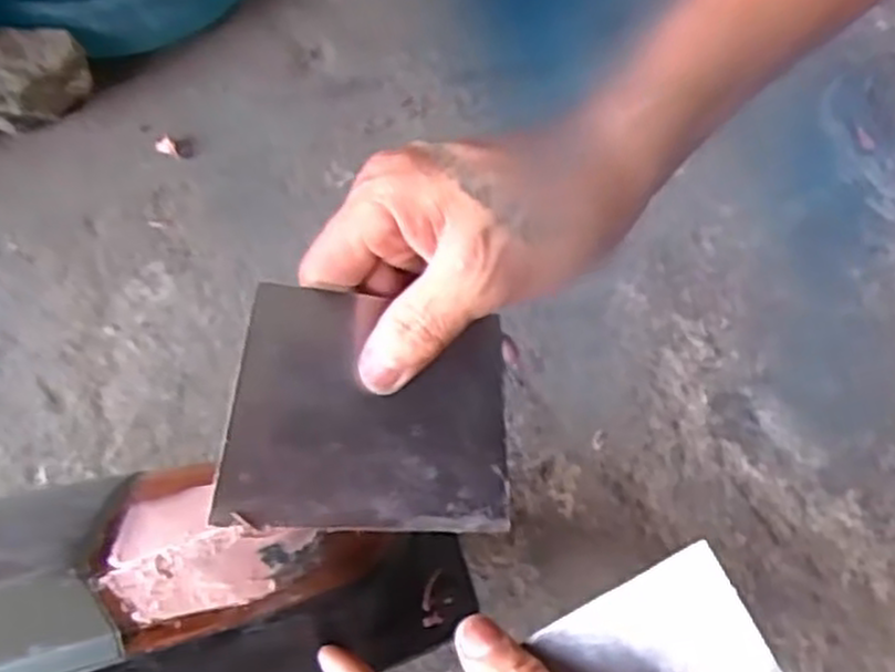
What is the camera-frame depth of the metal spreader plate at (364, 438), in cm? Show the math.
Edges: (230, 408), (503, 407)
Real span across the view ≈ 10.7 cm
Apparent span = √((503 − 230)² + (408 − 407)²) = 273 px
Focal length ≈ 870 px
Distance = focal length × real span / apparent span = 870 × 10.7 / 273 = 34.1 cm
